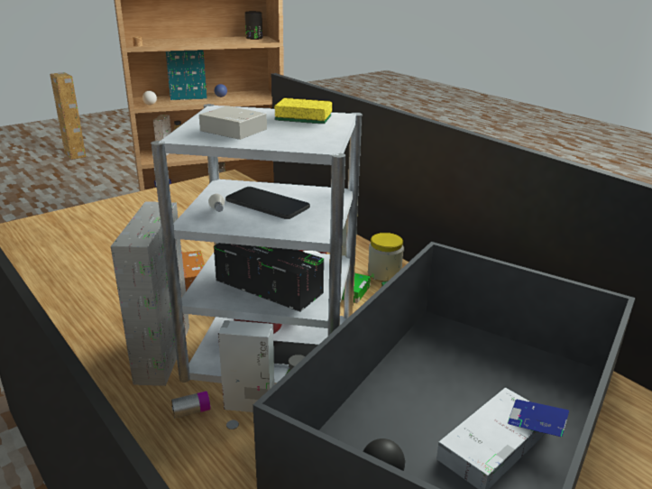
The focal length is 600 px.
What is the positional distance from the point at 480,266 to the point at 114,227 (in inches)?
40.59

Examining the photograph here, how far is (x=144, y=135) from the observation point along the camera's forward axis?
2.735 m

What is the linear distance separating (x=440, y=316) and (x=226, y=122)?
25.86 inches

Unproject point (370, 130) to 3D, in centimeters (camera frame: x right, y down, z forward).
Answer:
(13.1, -33.8, 178.0)

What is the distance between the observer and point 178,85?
2.593 metres

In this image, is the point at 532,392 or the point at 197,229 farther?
the point at 532,392

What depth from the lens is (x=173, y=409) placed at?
101.3 cm

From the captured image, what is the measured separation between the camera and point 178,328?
1059 mm

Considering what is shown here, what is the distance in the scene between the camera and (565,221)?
135.0cm

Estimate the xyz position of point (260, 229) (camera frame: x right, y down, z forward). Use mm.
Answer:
(-108, -24, 989)

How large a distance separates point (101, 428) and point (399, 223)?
1142 mm

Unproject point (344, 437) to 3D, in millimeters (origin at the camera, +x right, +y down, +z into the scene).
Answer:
(31, 319, 993)

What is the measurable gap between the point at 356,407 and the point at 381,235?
51.8 cm

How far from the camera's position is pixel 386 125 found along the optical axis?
1.721m

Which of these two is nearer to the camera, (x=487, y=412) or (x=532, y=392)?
(x=487, y=412)

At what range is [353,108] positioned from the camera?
71.40 inches

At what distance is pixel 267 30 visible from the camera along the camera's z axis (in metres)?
2.706

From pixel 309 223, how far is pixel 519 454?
0.502 metres

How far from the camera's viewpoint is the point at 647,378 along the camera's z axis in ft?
4.259

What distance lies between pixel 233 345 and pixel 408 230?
2.956 feet
